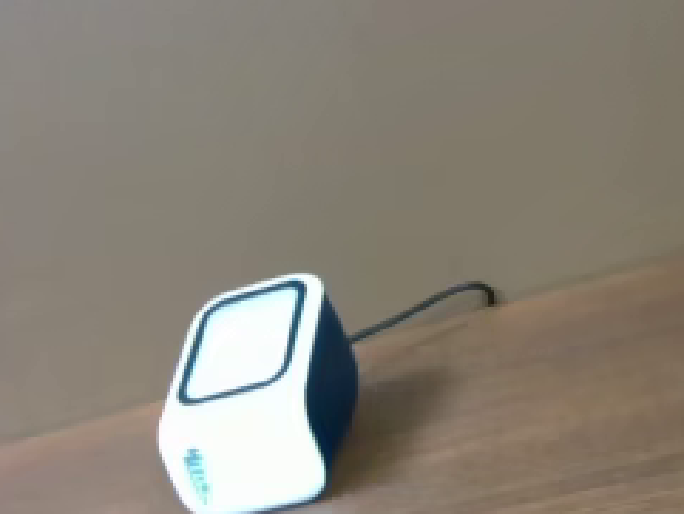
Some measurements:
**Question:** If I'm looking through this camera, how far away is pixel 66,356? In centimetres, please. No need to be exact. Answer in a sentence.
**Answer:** Seen from the camera, pixel 66,356 lies at a depth of 75cm.

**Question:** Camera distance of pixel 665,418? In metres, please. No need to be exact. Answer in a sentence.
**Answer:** From where the picture was taken, pixel 665,418 is about 0.43m away.

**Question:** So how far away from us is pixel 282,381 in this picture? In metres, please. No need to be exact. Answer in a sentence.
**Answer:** Pixel 282,381 has a depth from the camera of 0.51m.

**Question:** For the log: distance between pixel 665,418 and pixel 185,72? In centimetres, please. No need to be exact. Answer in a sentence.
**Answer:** The straight-line distance between pixel 665,418 and pixel 185,72 is 38cm.

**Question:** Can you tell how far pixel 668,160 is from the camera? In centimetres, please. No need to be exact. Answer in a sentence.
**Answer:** The camera sees pixel 668,160 at a depth of 58cm.

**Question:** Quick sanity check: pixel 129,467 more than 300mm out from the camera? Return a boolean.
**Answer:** true

